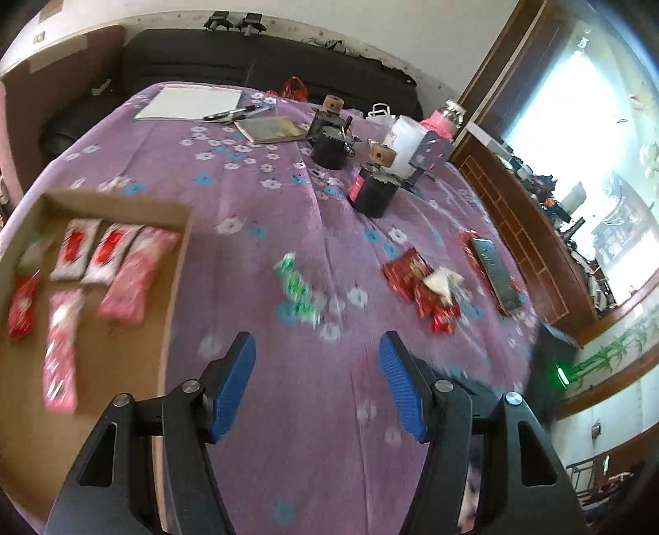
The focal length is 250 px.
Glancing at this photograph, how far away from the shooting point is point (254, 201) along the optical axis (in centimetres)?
25.9

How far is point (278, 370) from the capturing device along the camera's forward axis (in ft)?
0.561

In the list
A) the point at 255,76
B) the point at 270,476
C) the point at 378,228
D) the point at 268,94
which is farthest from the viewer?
the point at 255,76

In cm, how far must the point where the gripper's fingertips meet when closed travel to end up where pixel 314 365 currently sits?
6.4

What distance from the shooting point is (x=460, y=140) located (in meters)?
1.252

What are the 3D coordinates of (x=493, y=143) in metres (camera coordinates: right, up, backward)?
(0.923, 0.660, -0.974)

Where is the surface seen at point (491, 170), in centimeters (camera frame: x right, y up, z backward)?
(89.6, 51.1, -100.7)

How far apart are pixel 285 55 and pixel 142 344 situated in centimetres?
140.0

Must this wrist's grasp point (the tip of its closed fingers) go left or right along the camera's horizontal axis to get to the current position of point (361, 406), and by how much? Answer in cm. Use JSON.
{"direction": "right", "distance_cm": 3.4}

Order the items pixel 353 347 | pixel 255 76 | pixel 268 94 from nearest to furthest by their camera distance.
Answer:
1. pixel 353 347
2. pixel 268 94
3. pixel 255 76

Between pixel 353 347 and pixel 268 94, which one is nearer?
pixel 353 347

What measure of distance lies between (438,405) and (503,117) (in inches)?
68.56

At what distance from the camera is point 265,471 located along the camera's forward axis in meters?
0.124

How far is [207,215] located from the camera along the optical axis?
8.89 inches

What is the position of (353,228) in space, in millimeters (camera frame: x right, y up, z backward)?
(42, 48, -290)

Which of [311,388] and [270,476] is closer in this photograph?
[270,476]

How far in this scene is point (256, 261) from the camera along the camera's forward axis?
21.7 cm

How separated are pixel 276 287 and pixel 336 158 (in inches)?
9.19

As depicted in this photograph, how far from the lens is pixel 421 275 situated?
271 mm

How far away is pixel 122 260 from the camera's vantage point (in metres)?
0.162

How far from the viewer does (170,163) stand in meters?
0.249

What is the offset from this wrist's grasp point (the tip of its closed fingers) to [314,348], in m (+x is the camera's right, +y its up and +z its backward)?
(-0.002, -0.027, -0.060)

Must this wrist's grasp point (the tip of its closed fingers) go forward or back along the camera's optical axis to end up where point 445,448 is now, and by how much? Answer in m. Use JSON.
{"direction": "back", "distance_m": 0.085}

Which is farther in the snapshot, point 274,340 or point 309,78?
point 309,78

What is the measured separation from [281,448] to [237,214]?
0.210 metres

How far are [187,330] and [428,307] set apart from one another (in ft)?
0.745

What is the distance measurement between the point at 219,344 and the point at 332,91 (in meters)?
1.387
